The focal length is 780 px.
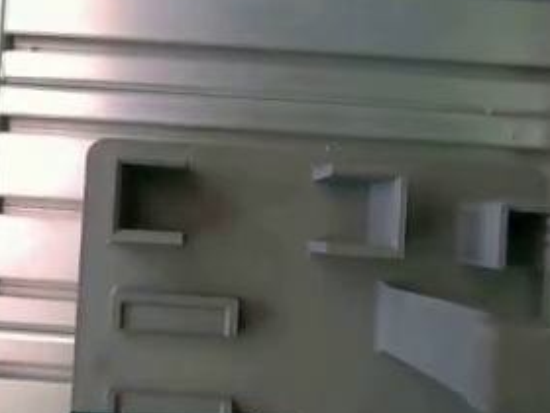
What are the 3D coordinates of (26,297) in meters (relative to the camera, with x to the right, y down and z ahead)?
(-0.120, 0.044, 0.365)

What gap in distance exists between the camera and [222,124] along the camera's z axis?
14.93 inches

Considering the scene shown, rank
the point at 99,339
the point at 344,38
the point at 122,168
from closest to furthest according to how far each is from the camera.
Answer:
the point at 122,168
the point at 99,339
the point at 344,38

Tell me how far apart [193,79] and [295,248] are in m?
0.095

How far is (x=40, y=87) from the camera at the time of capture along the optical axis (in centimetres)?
36.8

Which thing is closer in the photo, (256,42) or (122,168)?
(122,168)

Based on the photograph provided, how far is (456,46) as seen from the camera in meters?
0.395

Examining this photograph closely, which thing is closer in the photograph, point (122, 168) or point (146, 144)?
point (122, 168)

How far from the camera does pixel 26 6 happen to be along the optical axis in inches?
14.43

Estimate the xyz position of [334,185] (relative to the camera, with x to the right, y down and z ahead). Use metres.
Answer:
(0.027, -0.010, 0.379)

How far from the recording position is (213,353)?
0.369 meters

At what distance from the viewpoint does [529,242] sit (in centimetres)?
37.2

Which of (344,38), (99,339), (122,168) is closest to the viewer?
(122,168)

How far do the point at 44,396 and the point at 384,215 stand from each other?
7.11 inches

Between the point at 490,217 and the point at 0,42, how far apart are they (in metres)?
0.240

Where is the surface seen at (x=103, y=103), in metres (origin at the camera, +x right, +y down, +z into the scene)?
(-0.083, -0.050, 0.372)

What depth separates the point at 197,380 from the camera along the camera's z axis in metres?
0.367

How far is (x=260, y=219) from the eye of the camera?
374 mm

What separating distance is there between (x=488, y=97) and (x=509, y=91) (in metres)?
0.011

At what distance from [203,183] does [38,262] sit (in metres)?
0.088

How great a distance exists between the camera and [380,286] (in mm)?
380

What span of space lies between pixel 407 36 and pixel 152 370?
20.1 centimetres
